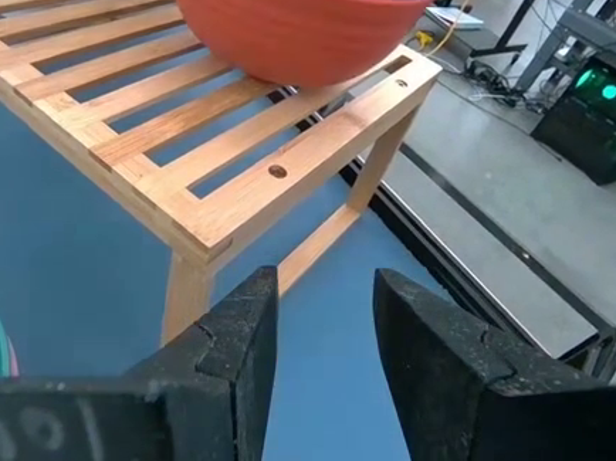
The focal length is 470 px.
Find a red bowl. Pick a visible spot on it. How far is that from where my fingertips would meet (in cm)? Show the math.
Where the fingertips would meet: at (326, 288), depth ≈ 10.9 cm
Red bowl: at (293, 14), depth ≈ 20.6 cm
Forward = object depth − fingertip depth = 20.6 − 10.9 = 9.7 cm
Right of the fingertips ≈ -0.5 cm
Down from the fingertips ≈ -10.5 cm
Distance = √(forward² + right² + down²) = √(9.7² + (-0.5)² + (-10.5)²) = 14.3 cm
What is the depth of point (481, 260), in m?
1.81
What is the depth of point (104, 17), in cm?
28.0
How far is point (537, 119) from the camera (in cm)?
280.8
